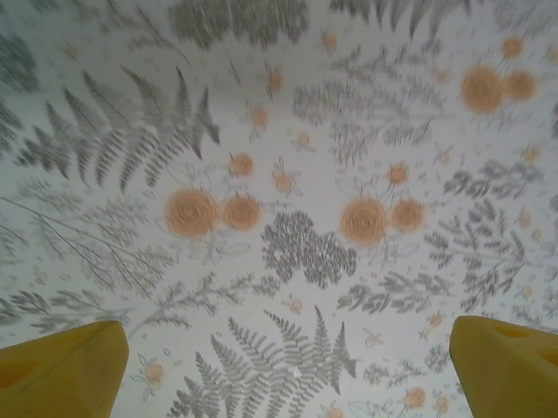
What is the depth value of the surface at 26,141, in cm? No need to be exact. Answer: 26 centimeters
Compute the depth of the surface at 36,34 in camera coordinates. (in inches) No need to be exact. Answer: 10 inches
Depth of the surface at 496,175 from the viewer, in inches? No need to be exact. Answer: 12 inches
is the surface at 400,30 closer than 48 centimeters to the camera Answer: yes
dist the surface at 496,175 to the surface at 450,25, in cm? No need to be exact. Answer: 15 centimeters
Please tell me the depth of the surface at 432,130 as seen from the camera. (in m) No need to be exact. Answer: 0.31 meters
